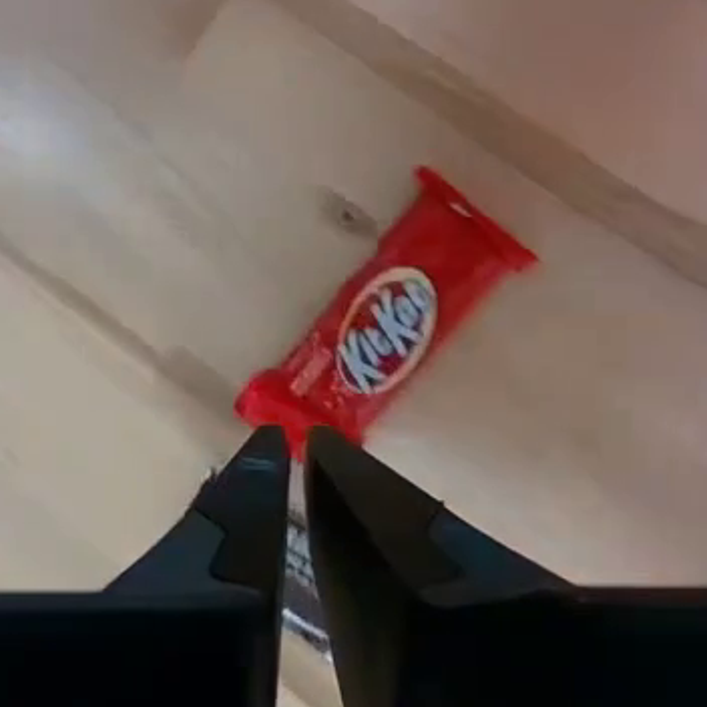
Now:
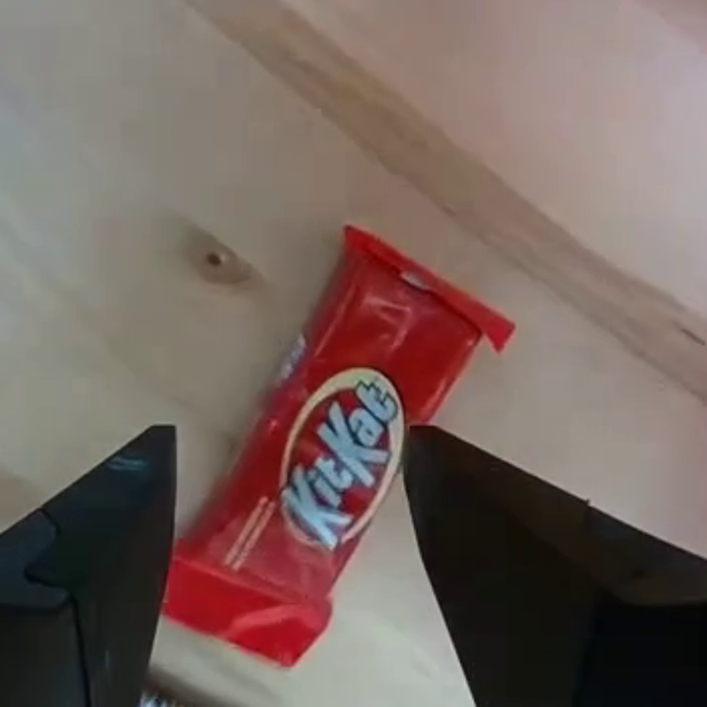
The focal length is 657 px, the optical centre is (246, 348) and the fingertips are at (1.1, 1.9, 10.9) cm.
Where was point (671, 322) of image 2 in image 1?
out of view
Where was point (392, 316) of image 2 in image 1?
[439, 231]
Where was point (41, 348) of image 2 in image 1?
[225, 276]
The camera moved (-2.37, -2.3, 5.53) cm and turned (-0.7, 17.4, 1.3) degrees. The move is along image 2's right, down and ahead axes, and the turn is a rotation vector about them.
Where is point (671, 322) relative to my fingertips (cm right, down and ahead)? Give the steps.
Same point in image 1: out of view, so can't triangulate
Depth ≈ 13.9 cm
Right of the camera = (x − centre x) × depth ÷ focal length = (671 − 246) × 13.9 ÷ 657 = 9.0 cm
Down from the camera = (y − centre y) × depth ÷ focal length = (322 − 348) × 13.9 ÷ 657 = -0.6 cm
From the fingertips = (right, down, depth) − fingertips = (9.0, -0.6, 13.9) − (1.1, 1.9, 10.9) = (7.9, -2.5, 3.0) cm
Between the fingers? no
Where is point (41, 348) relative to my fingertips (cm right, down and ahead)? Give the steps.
Same point in image 1: (225, 276)
Lens distortion: small
With the camera's turn undone = (225, 276) rotated by (0.7, -17.4, -1.3) degrees = (15, 266)
Disparity in y = 266 − 348 = -82 px
Pixels from centre = 266 − 348 = -82 px
Depth = (focal length × move down − pixels from centre × move ahead) ÷ disparity = (657 × (-2.3) − (-82) × 5.53) ÷ (-82) = (-1511.1 − (-453.46)) ÷ (-82) = -1057.64 ÷ (-82) = 12.9 cm
Right of the camera = (x − centre x) × depth ÷ focal length = (41 − 246) × 12.9 ÷ 657 = -4.0 cm
Down from the camera = (y − centre y) × depth ÷ focal length = (348 − 348) × 12.9 ÷ 657 = 0.0 cm
From the fingertips = (right, down, depth) − fingertips = (-4.0, 0.0, 12.9) − (1.1, 1.9, 10.9) = (-5.1, -1.9, 2.0) cm
Between the fingers? no
